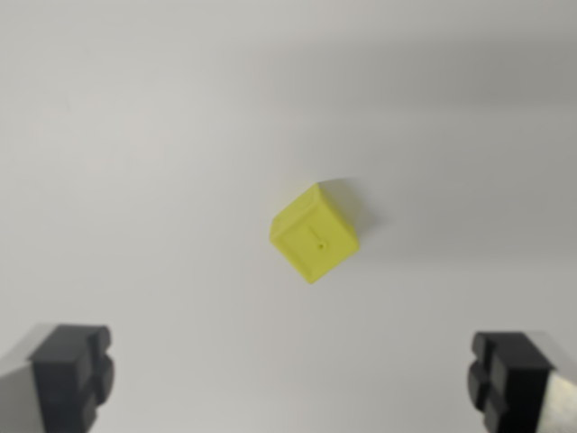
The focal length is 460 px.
Question: how far away is the tabletop at (135, 135) from the camera in this shot
Tell me briefly.
Answer: Depth: 390 millimetres.

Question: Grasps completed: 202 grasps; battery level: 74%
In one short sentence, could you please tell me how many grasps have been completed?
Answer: 202 grasps have been completed.

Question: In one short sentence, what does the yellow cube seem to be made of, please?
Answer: It seems to be made of plastic.

Question: What's the straight distance from pixel (409, 313) over to pixel (300, 169)? Tell me briefly.
Answer: 176 millimetres or so.

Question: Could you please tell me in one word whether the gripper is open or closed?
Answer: Open

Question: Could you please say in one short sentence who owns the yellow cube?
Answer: I'm sorry, but I can't tell from the photo who owns it.

